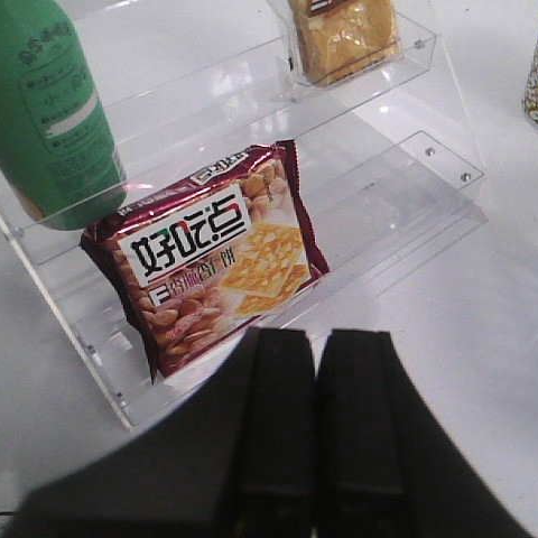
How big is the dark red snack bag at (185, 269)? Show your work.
True span ≈ 13.6 cm
Opposite edges: (122, 304), (303, 205)
Apparent span = √((303 - 122)² + (304 - 205)²) = 206 px
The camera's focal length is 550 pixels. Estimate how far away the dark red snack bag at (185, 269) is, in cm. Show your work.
Depth = focal length × true span / apparent span = 550 × 13.6 / 206 = 36.3 cm
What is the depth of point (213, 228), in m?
0.342
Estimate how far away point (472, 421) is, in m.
0.374
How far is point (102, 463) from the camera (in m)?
0.068
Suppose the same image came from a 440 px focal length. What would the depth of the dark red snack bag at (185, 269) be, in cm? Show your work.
Depth = focal length × true span / apparent span = 440 × 13.6 / 206 = 29.0 cm
